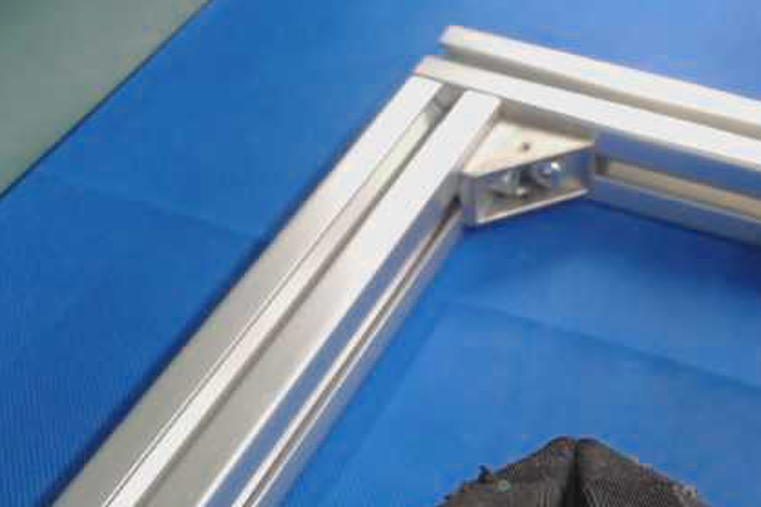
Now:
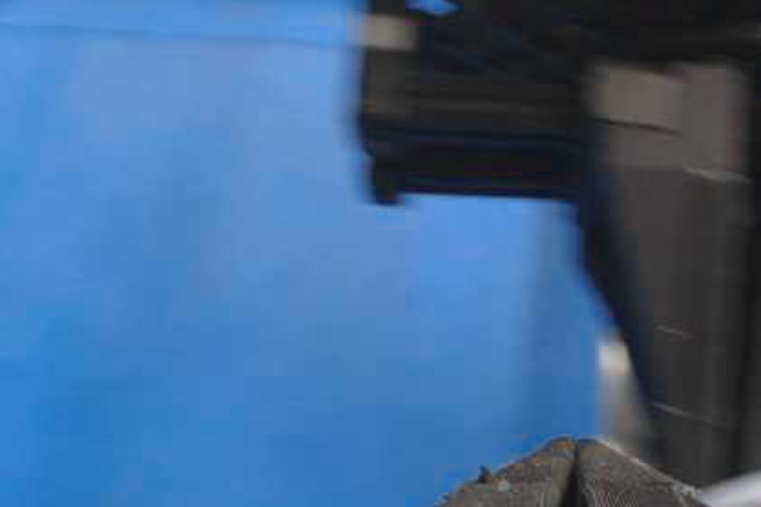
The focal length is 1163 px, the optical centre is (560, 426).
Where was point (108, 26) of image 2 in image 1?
[667, 352]
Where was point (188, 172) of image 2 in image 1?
out of view
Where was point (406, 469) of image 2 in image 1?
out of view
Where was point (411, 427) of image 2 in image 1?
out of view
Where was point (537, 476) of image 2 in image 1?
on the gripper
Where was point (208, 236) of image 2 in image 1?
out of view
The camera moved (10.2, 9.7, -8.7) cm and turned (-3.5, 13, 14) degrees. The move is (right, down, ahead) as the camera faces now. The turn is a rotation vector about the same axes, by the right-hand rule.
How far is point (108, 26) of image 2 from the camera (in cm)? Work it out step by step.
In image 1: (667, 352)
Lens distortion: small
Without the rotation = (667, 352) rotated by (3.5, -13, -14) degrees = (374, 288)
Parallax in x = 374 - 108 = 266 px
Pixels from centre = 374 - 560 = -186 px
Depth = (focal length * move right - pixels from centre * move ahead) / parallax = (1163 * 10.2 - (-186) * (-8.7)) / 266 = (11862.6 - 1618.2) / 266 = 10244.4 / 266 = 38.5 cm
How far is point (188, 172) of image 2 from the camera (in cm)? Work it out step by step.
In image 1: out of view, so can't triangulate
Depth: about 33.7 cm
